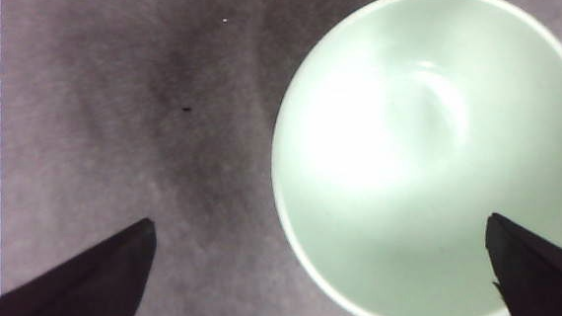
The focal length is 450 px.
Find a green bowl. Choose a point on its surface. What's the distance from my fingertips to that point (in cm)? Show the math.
Where the fingertips would meet: at (326, 228), depth ~ 12.3 cm
Green bowl: at (436, 155), depth ~ 23.4 cm
Forward = object depth - fingertip depth = 23.4 - 12.3 = 11.1 cm
Right of the fingertips ~ 5.8 cm
Down from the fingertips ~ -1.2 cm
Straight-line distance = sqrt(forward**2 + right**2 + down**2) = sqrt(11.1**2 + 5.8**2 + (-1.2)**2) = 12.6 cm
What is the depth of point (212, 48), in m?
0.22
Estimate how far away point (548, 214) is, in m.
0.20
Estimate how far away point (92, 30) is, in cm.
21.3
